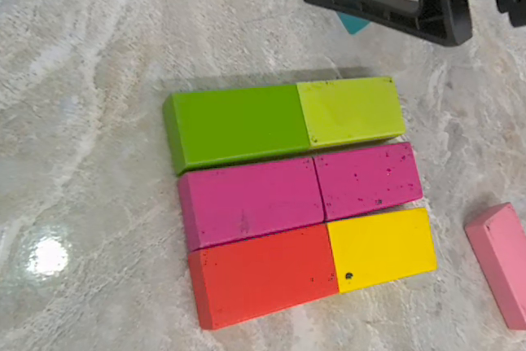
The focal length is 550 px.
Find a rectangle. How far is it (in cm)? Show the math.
Location: (259, 199)
Edges: (182, 212), (319, 189)
Apparent span = √((319 − 182)² + (212 − 189)²) = 139 px
Actual span ≈ 6.2 cm
Depth = focal length × actual span / apparent span = 550 × 6.2 / 139 = 24.5 cm
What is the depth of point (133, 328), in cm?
20.9
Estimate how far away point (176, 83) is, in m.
0.240
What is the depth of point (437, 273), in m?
0.290
